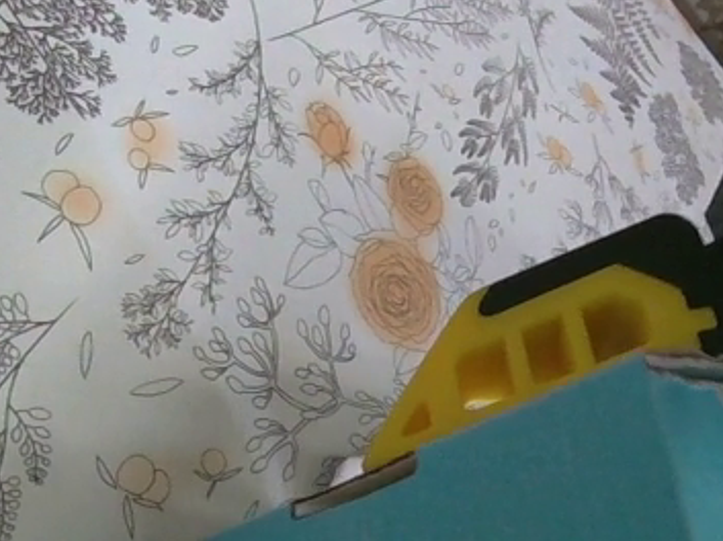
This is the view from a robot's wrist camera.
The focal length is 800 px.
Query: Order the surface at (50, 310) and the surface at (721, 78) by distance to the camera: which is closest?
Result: The surface at (50, 310) sits closer.
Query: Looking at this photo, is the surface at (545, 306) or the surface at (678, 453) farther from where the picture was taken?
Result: The surface at (545, 306) is farther.
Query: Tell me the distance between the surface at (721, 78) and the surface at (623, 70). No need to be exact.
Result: Somewhere around 15 cm.
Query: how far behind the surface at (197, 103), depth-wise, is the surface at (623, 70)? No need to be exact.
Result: Looks like 20 cm.
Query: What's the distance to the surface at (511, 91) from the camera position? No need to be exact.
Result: 35 cm, roughly.
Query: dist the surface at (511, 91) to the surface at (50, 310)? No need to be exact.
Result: ~23 cm
